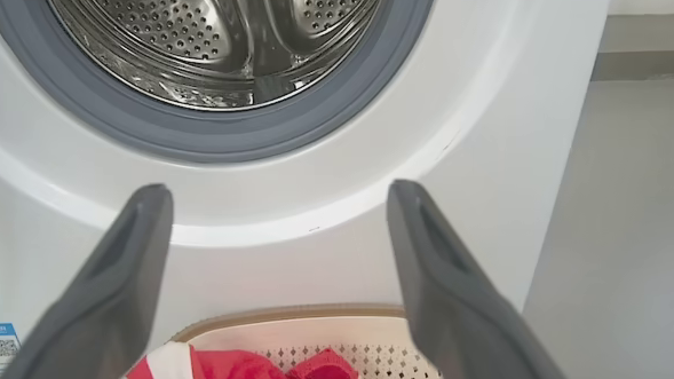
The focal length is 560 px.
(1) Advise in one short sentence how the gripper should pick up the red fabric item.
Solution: Pinch a raised fold of the fabric firmly and lift it slowly so it doesn't snag.
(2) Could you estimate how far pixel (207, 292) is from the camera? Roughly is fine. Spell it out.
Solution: fifty-five centimetres
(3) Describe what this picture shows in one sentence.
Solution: A two-fingered gripper is in front of a white front-loading washing machine with an open drum, with a basket holding red and white fabric below.
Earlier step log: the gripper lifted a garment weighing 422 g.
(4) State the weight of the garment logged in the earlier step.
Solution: 422 g
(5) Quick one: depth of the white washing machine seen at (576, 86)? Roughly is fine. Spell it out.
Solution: forty-eight centimetres
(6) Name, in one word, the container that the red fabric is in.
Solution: Basket
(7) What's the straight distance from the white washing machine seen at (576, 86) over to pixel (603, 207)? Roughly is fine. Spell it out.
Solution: fifty-nine centimetres
